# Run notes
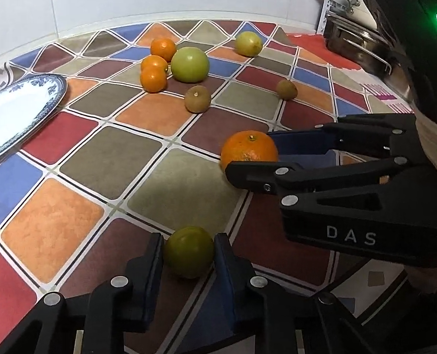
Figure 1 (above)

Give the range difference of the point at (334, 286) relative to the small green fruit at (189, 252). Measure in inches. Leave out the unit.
0.8
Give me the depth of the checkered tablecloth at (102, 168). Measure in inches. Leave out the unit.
6.3
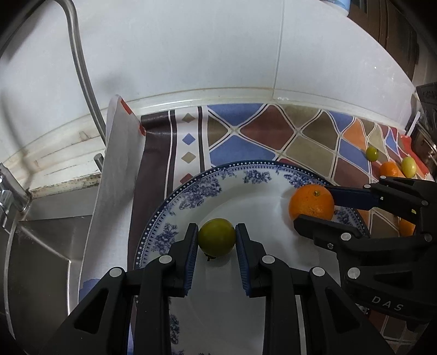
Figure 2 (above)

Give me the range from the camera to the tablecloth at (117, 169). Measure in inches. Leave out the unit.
5.1
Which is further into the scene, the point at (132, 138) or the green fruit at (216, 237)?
point at (132, 138)
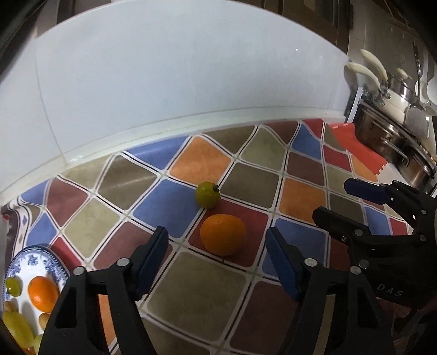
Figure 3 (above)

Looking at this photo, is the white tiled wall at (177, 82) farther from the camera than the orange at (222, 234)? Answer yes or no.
Yes
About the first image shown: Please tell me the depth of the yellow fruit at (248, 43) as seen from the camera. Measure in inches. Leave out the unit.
13.2
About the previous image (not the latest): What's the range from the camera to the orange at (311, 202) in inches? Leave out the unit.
4.6
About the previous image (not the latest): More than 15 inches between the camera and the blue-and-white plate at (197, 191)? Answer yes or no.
No
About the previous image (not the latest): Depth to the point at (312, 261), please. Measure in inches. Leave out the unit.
4.4
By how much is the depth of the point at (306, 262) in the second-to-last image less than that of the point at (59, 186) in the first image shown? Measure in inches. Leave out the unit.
1.1
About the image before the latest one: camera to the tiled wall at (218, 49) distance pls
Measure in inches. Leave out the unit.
6.2
